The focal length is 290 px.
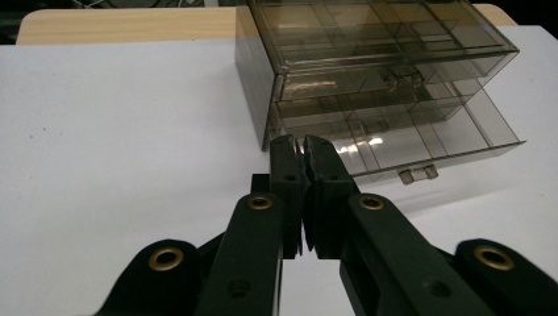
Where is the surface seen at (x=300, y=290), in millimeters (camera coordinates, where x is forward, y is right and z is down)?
(228, 17, 106)

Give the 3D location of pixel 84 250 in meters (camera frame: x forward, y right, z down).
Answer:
(0.220, -0.151, 0.072)

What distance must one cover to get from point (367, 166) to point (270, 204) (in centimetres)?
23.2

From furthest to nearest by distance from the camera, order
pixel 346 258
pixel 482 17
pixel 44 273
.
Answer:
pixel 482 17 → pixel 44 273 → pixel 346 258

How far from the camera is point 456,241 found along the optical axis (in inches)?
10.41

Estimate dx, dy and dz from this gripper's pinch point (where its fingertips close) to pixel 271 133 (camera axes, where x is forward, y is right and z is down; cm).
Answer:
(14.9, -1.7, -2.4)

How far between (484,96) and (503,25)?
1.200 ft

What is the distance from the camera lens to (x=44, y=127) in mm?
267

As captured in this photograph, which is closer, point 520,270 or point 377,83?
point 520,270

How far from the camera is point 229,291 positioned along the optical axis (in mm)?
51

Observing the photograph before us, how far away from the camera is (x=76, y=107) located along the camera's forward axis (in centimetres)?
28.2

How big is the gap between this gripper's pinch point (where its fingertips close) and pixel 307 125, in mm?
162

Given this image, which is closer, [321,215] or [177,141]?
[321,215]

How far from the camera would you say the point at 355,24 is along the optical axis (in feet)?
0.94

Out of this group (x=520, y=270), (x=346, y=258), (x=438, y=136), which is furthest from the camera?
(x=438, y=136)

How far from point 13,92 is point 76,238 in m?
0.17

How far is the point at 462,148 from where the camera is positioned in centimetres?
32.2

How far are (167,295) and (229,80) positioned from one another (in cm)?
30.3

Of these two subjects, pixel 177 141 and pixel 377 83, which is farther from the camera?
pixel 177 141

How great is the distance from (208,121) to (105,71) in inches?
5.13

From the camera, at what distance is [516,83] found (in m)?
0.40

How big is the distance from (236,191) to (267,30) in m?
0.14

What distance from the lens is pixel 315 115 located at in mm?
259

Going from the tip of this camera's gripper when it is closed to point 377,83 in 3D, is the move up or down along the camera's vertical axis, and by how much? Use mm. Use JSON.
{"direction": "up", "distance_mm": 66}

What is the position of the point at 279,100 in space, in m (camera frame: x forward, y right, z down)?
(0.227, 0.000, -0.046)

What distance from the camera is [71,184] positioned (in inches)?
9.59

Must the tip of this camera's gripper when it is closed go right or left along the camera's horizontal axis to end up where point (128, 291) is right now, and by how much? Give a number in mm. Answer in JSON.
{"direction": "left", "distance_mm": 38}
